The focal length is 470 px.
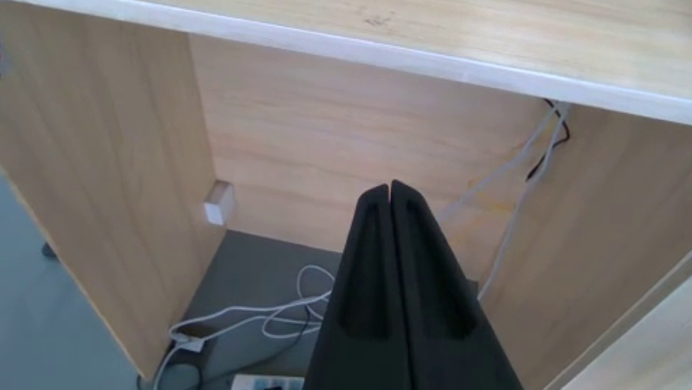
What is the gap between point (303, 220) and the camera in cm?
128.1

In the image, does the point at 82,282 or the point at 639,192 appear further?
the point at 82,282

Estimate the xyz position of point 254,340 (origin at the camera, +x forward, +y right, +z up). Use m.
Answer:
(1.171, -0.224, -0.363)

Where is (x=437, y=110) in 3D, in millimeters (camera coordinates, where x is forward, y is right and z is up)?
(944, 185, 166)

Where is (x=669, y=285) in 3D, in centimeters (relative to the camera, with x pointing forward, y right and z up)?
(47.9, 33.8, -9.4)

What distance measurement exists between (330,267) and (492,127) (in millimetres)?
599

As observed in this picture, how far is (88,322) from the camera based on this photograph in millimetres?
1179

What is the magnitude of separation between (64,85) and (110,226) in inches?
10.14

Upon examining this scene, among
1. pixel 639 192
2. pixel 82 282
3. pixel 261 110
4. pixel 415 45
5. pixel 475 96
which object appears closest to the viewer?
pixel 415 45

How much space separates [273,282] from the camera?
1270 mm

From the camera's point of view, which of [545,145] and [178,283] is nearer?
[545,145]

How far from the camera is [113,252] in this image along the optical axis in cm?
83.7

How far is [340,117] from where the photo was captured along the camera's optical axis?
100.8cm

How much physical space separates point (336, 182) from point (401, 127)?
0.237m

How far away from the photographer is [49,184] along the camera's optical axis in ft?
2.151

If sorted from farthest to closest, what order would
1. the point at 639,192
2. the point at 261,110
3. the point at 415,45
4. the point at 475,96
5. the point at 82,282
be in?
the point at 261,110, the point at 475,96, the point at 82,282, the point at 639,192, the point at 415,45

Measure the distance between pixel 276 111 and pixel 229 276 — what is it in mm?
491

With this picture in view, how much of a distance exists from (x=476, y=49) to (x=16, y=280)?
1348 millimetres

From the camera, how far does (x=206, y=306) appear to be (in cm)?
121.4

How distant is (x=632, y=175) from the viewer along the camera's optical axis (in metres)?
0.603

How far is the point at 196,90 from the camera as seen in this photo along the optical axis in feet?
3.337

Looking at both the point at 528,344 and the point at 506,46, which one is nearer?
the point at 506,46

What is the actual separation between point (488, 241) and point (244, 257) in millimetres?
654
